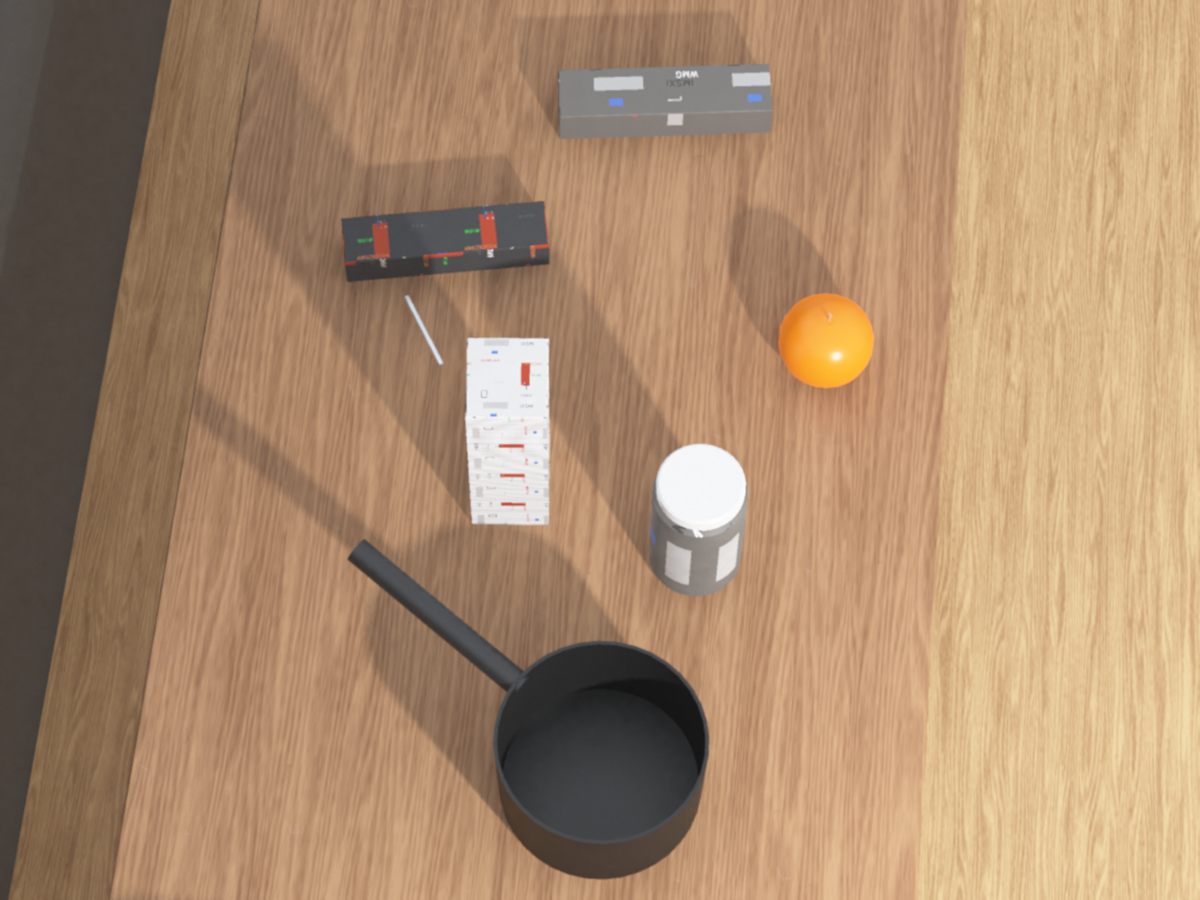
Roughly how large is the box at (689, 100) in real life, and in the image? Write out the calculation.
Actual span ≈ 18.7 cm
Edges: (558, 104), (770, 98)
Span in the image = √((770 - 558)² + (104 - 98)²) = 212 px
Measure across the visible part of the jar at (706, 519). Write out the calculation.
Actual span ≈ 7.4 cm
Edges: (651, 517), (744, 522)
Span in the image = √((744 - 651)² + (522 - 517)²) = 93 px
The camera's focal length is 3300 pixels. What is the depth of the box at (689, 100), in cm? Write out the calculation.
Depth = focal length · actual span / span in the image = 3300 · 18.7 / 212 = 291.1 cm
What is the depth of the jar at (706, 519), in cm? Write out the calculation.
Depth = focal length · actual span / span in the image = 3300 · 7.4 / 93 = 262.6 cm
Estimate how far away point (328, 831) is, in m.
2.66
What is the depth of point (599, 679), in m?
2.69
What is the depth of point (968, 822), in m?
3.39
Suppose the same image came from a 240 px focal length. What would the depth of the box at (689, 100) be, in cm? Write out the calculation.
Depth = focal length · actual span / span in the image = 240 · 18.7 / 212 = 21.2 cm
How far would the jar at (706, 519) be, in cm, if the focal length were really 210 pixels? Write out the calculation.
Depth = focal length · actual span / span in the image = 210 · 7.4 / 93 = 16.7 cm
